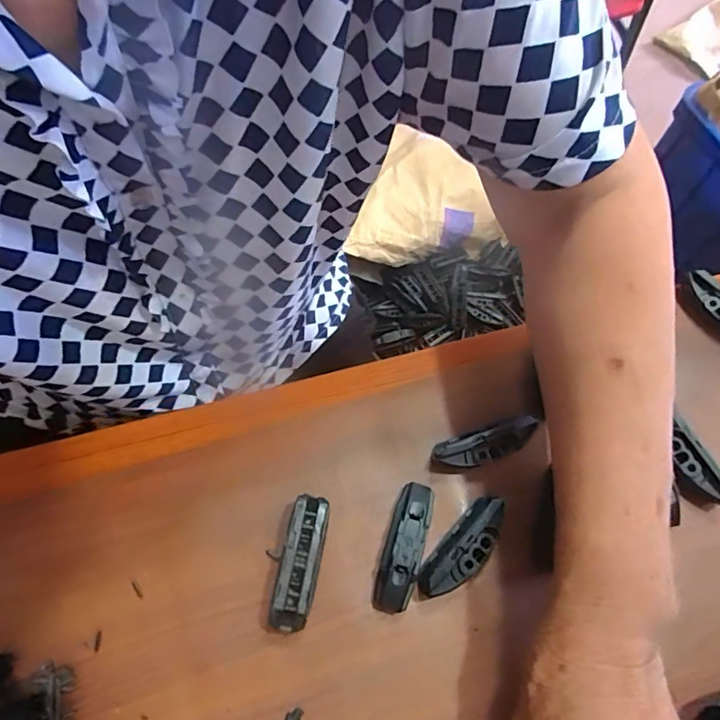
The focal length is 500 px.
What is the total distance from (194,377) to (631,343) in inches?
11.93

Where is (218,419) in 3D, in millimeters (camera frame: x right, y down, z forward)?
(-96, 41, 338)

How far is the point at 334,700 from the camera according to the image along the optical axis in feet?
0.890

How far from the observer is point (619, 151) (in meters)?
0.231

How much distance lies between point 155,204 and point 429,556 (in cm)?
25.6

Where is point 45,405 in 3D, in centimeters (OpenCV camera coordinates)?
(-25.6, 3.7, 40.3)

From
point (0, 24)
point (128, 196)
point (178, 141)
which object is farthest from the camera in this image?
point (128, 196)

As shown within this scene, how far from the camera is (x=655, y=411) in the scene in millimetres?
231

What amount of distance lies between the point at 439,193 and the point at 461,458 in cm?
56.0

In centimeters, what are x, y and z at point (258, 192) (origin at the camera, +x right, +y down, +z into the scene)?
(-5.8, -9.6, 28.3)

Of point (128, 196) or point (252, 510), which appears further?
point (252, 510)

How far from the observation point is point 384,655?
28.2 centimetres

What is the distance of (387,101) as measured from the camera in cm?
24.6

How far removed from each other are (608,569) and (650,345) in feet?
0.343

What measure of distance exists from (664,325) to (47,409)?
440 mm

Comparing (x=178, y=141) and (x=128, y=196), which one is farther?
(x=128, y=196)

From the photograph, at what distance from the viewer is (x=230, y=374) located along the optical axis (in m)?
0.404

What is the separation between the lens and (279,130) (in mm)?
251

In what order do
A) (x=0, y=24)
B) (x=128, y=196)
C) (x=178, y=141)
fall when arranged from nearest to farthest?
(x=0, y=24), (x=178, y=141), (x=128, y=196)

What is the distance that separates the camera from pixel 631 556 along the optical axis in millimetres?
222

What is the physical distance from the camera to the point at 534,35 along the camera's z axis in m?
0.202

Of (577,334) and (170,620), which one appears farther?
(170,620)

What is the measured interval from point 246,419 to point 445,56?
0.785 feet
